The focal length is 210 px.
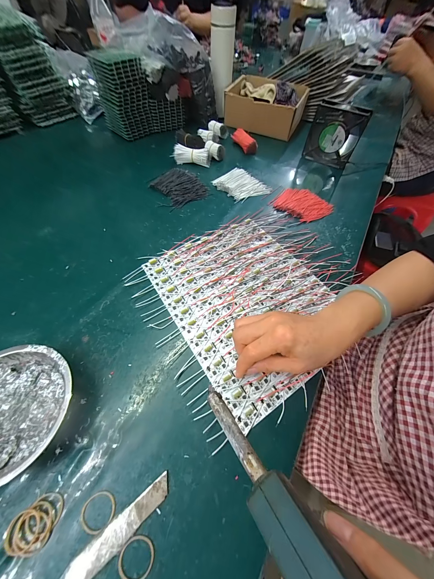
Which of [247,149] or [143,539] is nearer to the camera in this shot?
[143,539]

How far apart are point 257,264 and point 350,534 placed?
313 millimetres

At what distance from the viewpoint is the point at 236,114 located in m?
0.624

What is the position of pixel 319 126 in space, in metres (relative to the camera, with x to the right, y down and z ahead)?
(0.259, -0.411, 0.531)

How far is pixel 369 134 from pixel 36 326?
125.2 centimetres

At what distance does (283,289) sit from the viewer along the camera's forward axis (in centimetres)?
34.4

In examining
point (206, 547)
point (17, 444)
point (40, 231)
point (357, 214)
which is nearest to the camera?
point (206, 547)

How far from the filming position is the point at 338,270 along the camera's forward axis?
0.372 m

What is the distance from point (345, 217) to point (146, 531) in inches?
22.74

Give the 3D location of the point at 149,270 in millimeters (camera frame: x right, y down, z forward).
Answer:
(-114, -33, 357)

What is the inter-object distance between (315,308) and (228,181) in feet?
1.152

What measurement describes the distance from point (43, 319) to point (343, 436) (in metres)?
0.472

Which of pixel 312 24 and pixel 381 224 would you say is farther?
pixel 312 24

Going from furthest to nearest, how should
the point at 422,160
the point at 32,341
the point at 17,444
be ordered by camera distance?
the point at 422,160
the point at 32,341
the point at 17,444

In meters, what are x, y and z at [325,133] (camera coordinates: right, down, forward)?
(0.273, -0.392, 0.530)

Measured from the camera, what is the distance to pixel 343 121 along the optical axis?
1.643 ft

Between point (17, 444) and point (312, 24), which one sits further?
point (312, 24)

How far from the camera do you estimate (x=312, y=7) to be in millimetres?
1139

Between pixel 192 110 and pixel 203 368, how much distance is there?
71.2cm

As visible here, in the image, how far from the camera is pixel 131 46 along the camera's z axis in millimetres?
511

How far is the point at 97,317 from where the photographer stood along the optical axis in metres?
0.307

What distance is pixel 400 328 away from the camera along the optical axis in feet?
1.073

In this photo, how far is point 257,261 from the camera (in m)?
0.372
